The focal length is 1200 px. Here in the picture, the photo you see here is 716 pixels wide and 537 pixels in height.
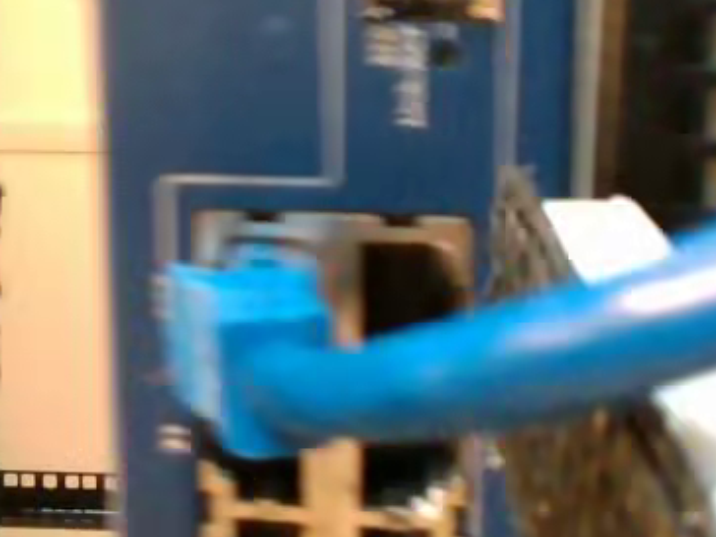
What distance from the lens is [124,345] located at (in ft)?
0.405

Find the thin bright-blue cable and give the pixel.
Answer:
(608, 317)

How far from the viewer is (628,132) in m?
0.105

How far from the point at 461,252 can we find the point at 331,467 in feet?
0.087

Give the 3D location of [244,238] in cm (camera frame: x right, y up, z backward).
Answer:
(-1.1, 0.3, -11.9)

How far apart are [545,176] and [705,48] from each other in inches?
0.78

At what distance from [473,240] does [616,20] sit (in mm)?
26

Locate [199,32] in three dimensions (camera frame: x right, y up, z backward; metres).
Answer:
(-0.015, 0.022, -0.111)

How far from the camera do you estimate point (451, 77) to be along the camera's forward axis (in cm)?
11.2

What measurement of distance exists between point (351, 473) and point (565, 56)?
0.156 feet

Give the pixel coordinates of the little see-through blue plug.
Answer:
(238,349)

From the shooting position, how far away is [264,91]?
4.44 inches

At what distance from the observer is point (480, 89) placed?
11.3 cm

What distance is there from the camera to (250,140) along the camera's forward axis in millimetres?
115

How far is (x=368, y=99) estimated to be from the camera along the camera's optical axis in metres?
0.113

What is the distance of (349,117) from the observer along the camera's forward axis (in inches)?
4.47
